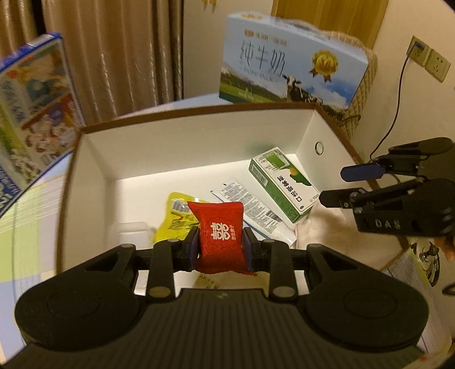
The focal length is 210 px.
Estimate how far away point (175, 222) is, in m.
0.270
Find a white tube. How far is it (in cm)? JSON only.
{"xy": [258, 215], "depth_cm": 28.2}
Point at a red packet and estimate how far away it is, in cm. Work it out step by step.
Position in the image: (221, 220)
Edge pixels: (215, 203), (221, 272)
Size in pixels = √((221 − 215)² + (272 − 203)²) = 69 px
Real size ≈ 4.8 cm
Depth = focal length × real size / size in pixels = 210 × 4.8 / 69 = 14.6 cm
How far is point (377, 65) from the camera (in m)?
0.554
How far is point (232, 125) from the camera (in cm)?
28.3
